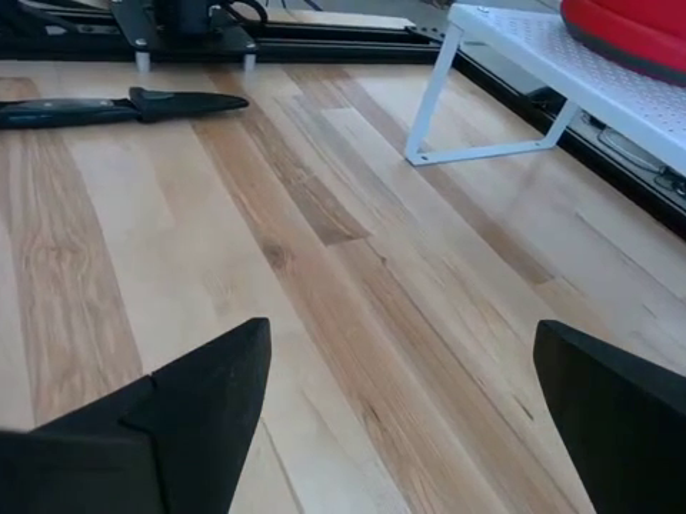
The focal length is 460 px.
Between point (343,286) and point (458,469), the one lying at greater depth is point (343,286).
The distance from the camera to point (323,163) is 40.1 cm.
Looking at point (575,190) and point (309,297), the camera sits closer to point (309,297).
Point (410,384) lies at roughly 25.6 cm from the camera.
Looking through the camera, point (496,316) is about 31.0 cm away.
Point (323,163) and point (343,286) sit about 14.2 cm from each other.
